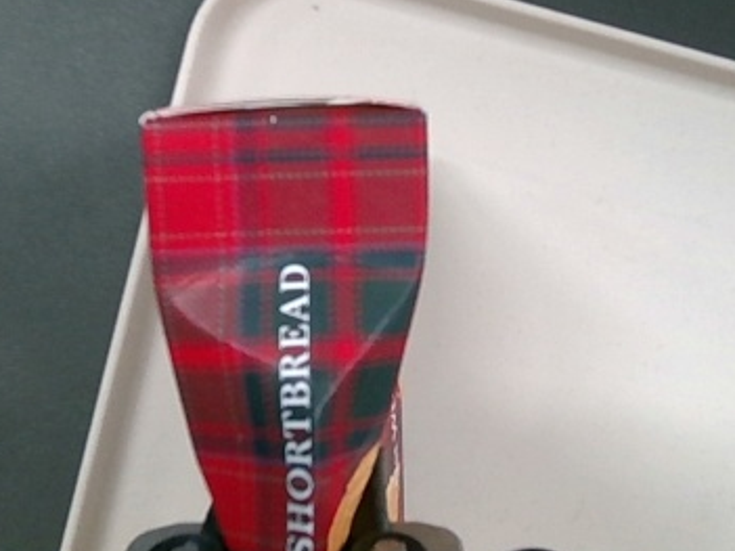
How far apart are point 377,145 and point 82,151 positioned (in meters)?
0.150

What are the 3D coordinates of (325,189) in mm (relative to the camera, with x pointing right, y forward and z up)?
(-6, 112, 12)

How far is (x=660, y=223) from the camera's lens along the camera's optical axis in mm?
249

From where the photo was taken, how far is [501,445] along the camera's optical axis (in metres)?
0.249

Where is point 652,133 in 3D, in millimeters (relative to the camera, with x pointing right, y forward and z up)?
(87, 247, 44)

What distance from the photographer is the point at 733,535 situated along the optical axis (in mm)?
257

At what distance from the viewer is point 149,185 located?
11.0 centimetres

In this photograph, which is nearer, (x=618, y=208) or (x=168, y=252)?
(x=168, y=252)

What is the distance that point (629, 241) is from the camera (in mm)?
249

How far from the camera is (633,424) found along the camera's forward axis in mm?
252

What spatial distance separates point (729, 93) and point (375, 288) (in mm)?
184

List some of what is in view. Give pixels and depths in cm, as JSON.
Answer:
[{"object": "red cookie box", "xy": [294, 313], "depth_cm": 11.3}, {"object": "cream-white tray", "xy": [689, 336], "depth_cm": 25.2}]

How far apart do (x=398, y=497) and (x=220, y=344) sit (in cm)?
6.9

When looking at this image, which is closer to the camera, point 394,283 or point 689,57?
point 394,283

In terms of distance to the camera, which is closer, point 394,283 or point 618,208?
point 394,283

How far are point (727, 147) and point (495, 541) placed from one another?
0.459ft

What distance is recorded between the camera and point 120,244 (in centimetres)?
23.8

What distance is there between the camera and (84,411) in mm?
240
